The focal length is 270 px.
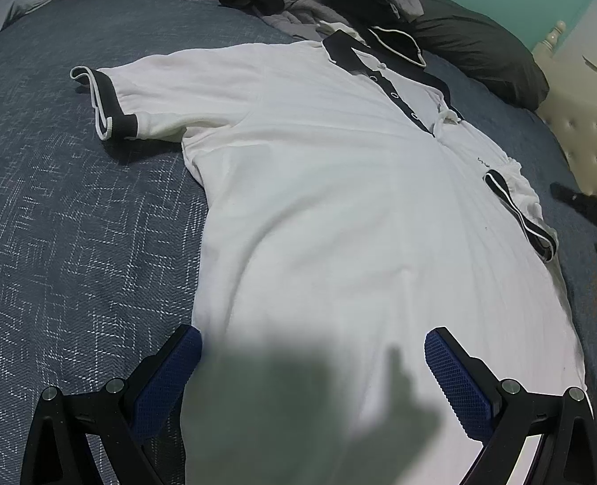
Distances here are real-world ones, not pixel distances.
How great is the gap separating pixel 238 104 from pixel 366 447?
23.5cm

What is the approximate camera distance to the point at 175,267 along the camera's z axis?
12.8cm

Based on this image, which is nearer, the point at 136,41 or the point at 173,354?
the point at 173,354

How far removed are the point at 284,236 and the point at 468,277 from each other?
14.5 cm

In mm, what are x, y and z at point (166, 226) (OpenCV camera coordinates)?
(-70, -8, 135)

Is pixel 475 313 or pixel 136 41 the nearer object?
pixel 475 313

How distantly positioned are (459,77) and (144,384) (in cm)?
89.9

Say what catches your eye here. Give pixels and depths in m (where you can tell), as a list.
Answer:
- white polo shirt (334,209): 0.166 m
- blue-grey bedspread (67,232)

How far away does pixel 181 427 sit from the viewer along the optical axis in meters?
0.092

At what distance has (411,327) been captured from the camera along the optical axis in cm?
14.5

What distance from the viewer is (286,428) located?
4.06 inches

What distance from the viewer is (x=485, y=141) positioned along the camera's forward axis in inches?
13.95

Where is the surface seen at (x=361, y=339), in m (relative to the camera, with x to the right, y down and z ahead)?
(0.032, 0.050, 0.134)

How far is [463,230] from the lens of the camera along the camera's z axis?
0.205 m

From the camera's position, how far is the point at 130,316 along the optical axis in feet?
0.358

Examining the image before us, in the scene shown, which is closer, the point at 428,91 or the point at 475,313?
the point at 475,313

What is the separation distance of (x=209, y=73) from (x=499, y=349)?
326 millimetres

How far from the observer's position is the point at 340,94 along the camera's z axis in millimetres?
247
